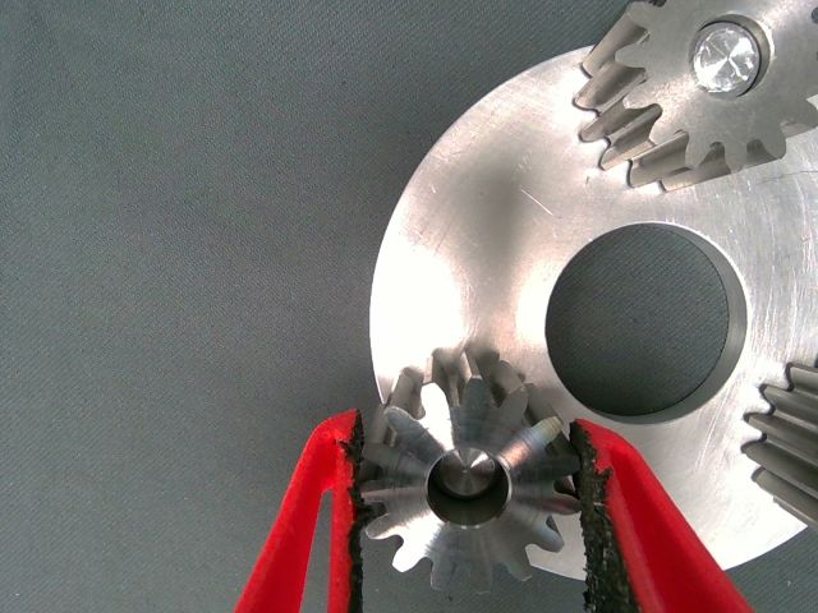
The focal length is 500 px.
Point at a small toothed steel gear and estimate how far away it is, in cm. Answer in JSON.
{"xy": [469, 479], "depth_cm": 9.1}
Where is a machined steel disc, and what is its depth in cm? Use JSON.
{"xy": [506, 198], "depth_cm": 11.6}
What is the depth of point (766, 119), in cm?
9.0
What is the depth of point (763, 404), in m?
0.12
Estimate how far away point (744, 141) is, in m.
0.09
